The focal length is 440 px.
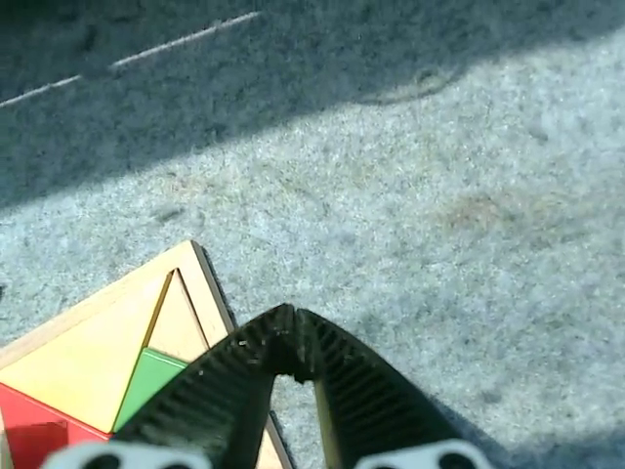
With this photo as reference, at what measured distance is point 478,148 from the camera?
17.9cm

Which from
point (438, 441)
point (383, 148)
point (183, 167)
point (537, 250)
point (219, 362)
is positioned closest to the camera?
point (438, 441)

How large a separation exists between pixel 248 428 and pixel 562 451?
11.9 centimetres

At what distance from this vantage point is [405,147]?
0.187m

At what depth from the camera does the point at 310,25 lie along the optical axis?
215mm

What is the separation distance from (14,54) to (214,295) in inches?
8.18

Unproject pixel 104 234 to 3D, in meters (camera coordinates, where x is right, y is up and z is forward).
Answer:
(-0.106, 0.000, 0.215)

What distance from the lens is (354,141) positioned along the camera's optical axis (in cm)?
19.3

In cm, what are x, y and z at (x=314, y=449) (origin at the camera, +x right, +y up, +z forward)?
(-0.3, -8.1, 16.8)

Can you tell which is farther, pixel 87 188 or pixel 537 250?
pixel 87 188

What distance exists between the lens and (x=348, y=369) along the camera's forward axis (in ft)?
0.335

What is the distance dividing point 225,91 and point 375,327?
0.135 m

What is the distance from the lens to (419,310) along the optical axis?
17.0 cm

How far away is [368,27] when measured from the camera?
0.676 ft

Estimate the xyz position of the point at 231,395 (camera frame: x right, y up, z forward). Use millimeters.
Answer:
(-19, -33, 91)

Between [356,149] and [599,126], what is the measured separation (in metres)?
0.094

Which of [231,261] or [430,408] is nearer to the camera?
[430,408]

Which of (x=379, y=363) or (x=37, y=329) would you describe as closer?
(x=379, y=363)

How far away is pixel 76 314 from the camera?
19.8 centimetres

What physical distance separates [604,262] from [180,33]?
8.83 inches

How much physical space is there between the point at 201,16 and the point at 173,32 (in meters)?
0.018

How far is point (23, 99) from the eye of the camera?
0.251 metres

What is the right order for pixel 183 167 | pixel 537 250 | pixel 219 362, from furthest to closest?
pixel 183 167, pixel 537 250, pixel 219 362
